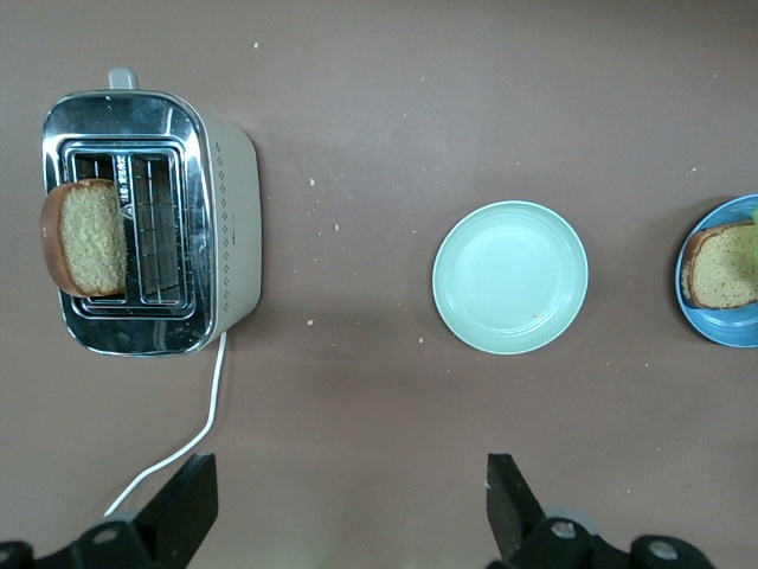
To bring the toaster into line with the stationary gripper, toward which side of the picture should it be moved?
Right.

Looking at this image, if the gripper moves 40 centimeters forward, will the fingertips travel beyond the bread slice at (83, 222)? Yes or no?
Yes.

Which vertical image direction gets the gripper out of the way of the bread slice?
Down.

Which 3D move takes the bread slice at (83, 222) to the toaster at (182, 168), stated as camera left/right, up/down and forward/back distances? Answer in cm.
Right: 8 centimeters, up: 5 centimeters, forward: 1 centimeter.

